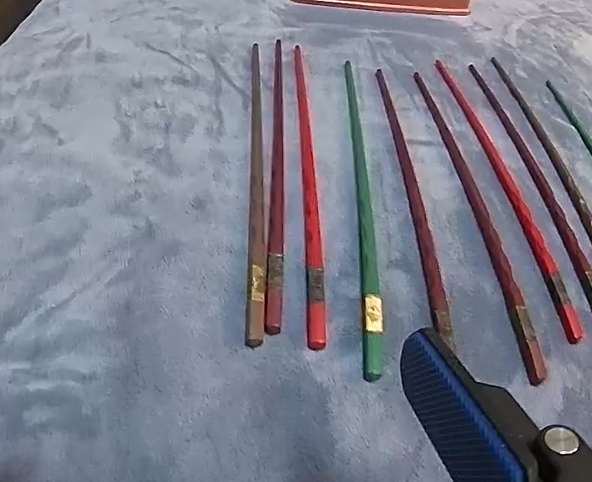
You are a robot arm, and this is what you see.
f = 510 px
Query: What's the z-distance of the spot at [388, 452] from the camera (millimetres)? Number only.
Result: 194
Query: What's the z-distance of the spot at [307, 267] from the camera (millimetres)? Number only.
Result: 243
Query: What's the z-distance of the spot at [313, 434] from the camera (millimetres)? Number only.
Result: 195
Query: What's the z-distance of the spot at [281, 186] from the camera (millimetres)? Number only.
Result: 273
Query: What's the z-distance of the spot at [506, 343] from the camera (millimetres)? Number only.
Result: 230
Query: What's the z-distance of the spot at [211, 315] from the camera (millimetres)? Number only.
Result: 223
